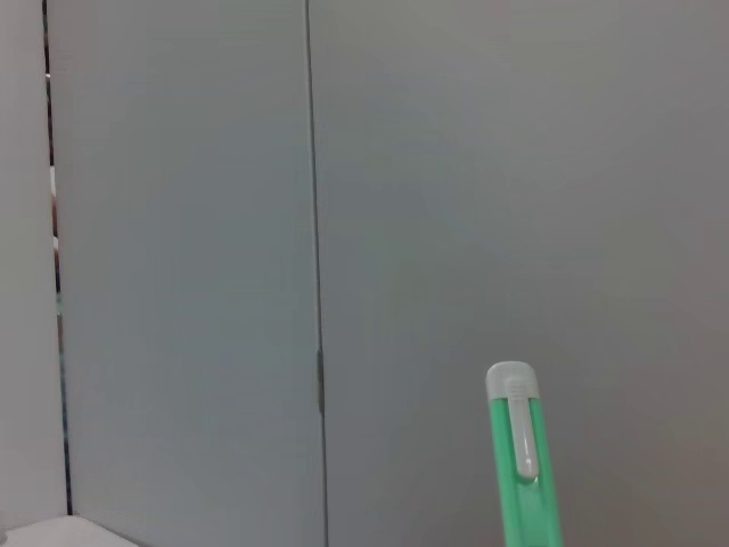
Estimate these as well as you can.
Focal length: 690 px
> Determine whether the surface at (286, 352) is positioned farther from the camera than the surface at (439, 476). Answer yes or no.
yes
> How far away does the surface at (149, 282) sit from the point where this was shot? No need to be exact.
I'd estimate 0.65 metres.
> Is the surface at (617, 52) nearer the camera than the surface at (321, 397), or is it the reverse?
Going with the surface at (617, 52).
